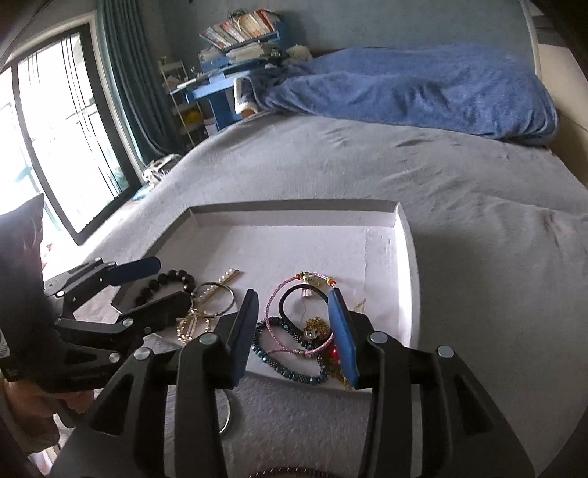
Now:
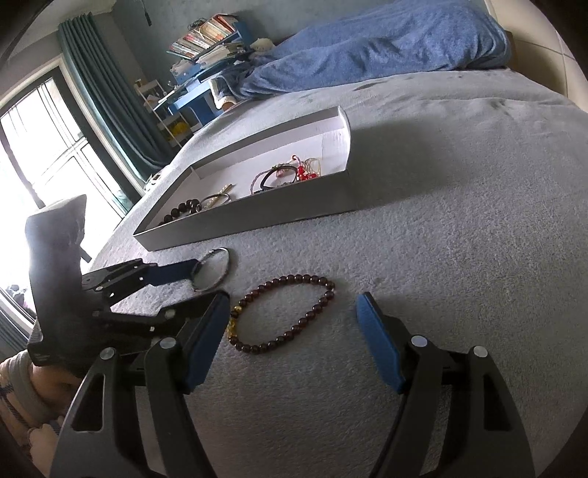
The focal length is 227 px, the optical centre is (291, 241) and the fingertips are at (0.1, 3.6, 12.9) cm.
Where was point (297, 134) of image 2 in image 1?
[333, 216]
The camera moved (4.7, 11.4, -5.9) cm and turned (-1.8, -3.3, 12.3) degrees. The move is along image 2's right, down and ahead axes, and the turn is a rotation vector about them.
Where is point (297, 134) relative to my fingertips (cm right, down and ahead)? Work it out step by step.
Same point in image 1: (333, 216)
Lens distortion: too large to triangulate
Depth by eye ≈ 31.1 cm
Right of the camera ≈ 0.9 cm
Down from the camera ≈ -16.0 cm
Offset = (right, down, depth) - fingertips = (0.9, -16.0, 31.1) - (0.1, 3.6, 12.9) = (0.8, -19.6, 18.2) cm
Between the fingers? no
